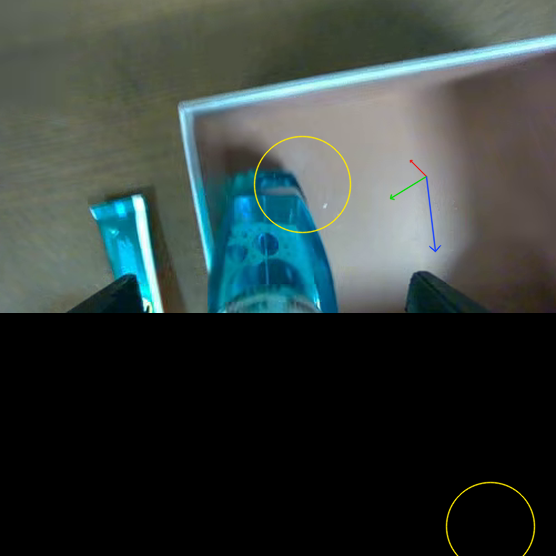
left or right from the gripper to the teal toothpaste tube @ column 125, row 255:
left
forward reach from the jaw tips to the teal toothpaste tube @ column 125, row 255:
0.108 metres
